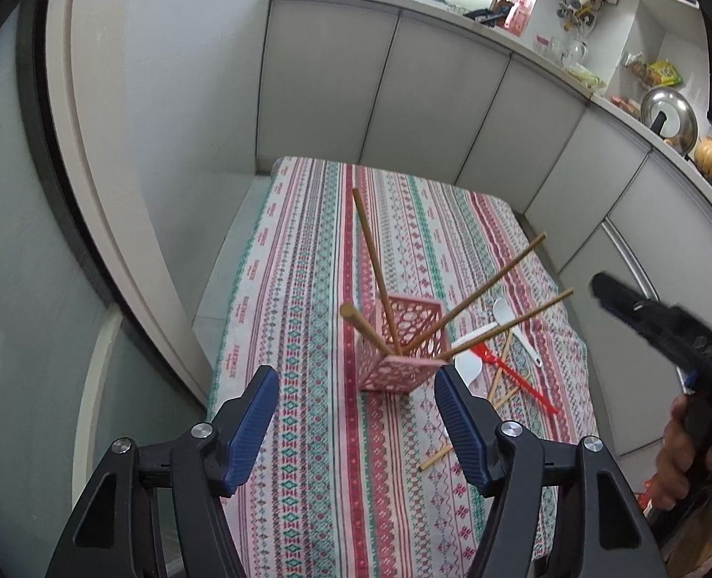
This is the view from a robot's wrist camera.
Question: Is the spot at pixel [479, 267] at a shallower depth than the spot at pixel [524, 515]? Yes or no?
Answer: no

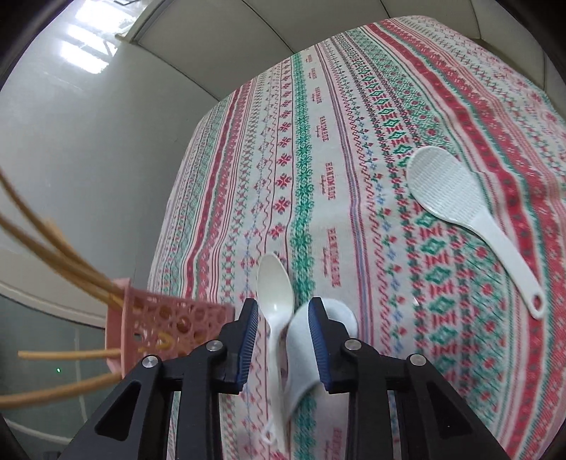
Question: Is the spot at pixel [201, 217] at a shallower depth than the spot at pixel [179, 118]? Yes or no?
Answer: yes

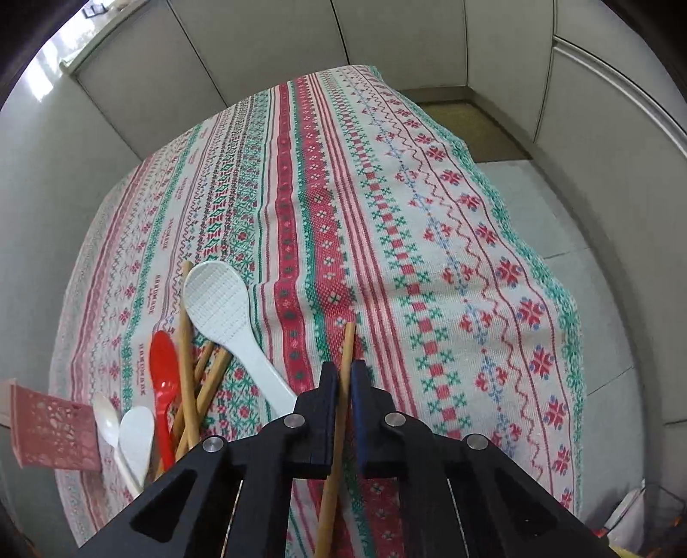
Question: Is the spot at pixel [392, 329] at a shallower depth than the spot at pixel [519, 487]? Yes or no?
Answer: no

